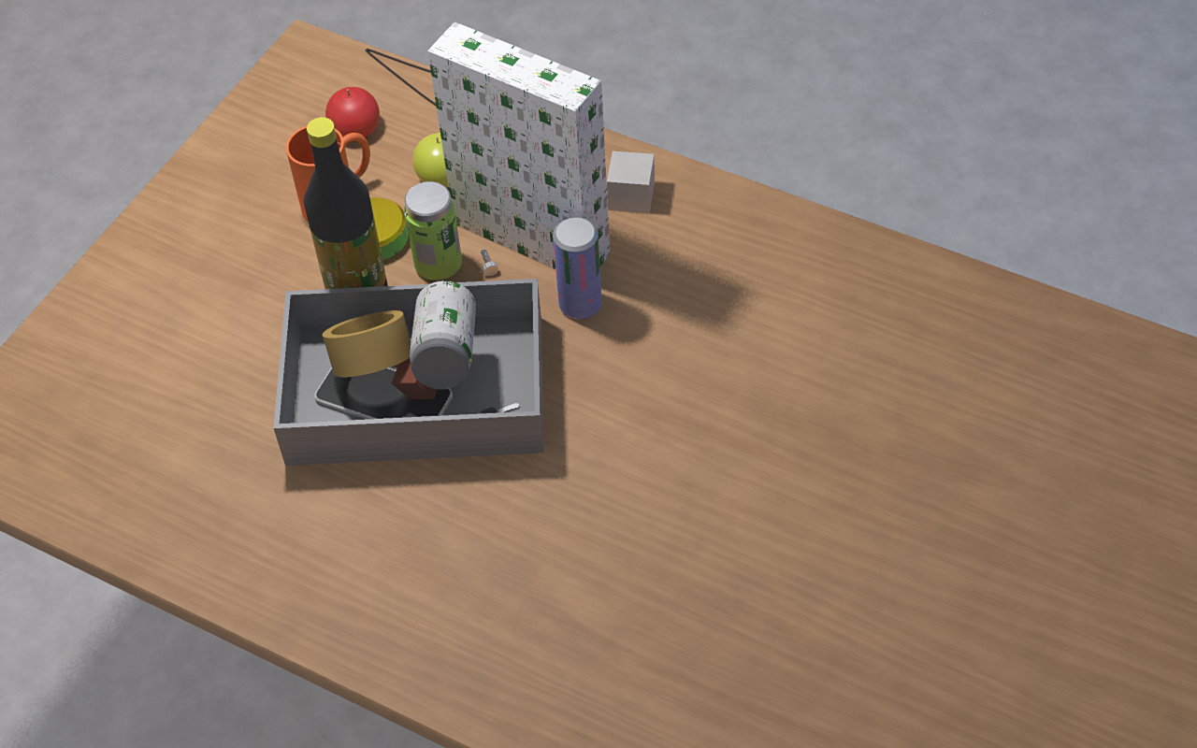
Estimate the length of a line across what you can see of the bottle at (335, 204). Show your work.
Real span ≈ 7.3 cm
Edges: (306, 211), (369, 198)
Span in pixels = √((369 - 306)² + (211 - 198)²) = 64 px
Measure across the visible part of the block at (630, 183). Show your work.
Real span ≈ 7.3 cm
Edges: (628, 210), (633, 152)
Span in pixels = √((633 - 628)² + (210 - 152)²) = 58 px
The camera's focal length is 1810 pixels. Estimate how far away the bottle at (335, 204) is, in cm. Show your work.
Depth = focal length · real span / span in pixels = 1810 · 7.3 / 64 = 206.5 cm
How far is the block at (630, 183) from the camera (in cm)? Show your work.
Depth = focal length · real span / span in pixels = 1810 · 7.3 / 58 = 227.8 cm
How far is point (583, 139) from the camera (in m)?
2.055
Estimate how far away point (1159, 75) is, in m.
3.662
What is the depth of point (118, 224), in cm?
233.4
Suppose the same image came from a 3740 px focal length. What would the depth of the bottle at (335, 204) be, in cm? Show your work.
Depth = focal length · real span / span in pixels = 3740 · 7.3 / 64 = 426.6 cm
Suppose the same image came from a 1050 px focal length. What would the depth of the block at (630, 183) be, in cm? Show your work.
Depth = focal length · real span / span in pixels = 1050 · 7.3 / 58 = 132.2 cm
